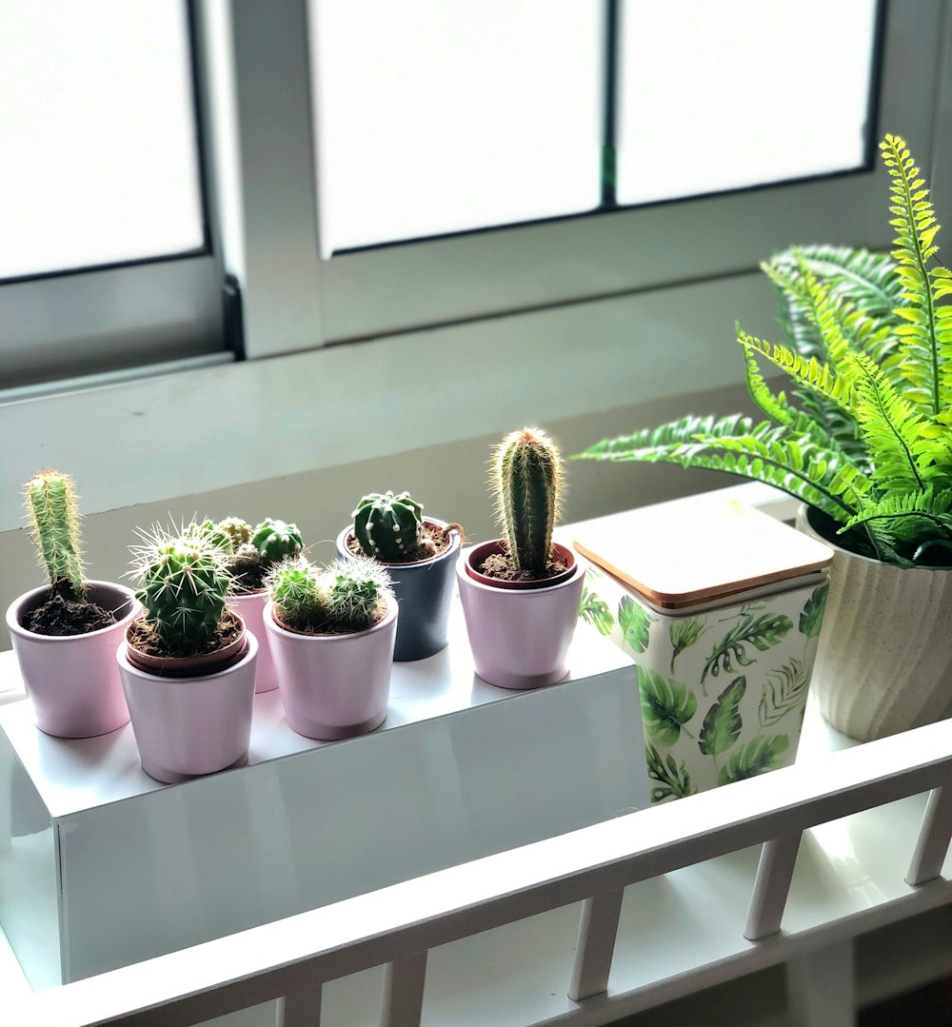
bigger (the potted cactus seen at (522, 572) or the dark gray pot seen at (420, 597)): the potted cactus
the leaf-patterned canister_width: 10.8 cm
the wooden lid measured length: 14.0 cm
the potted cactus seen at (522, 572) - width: 6.3 cm
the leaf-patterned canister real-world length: 15.3 cm
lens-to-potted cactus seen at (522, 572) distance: 97.7 cm
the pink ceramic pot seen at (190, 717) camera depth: 89.4 cm
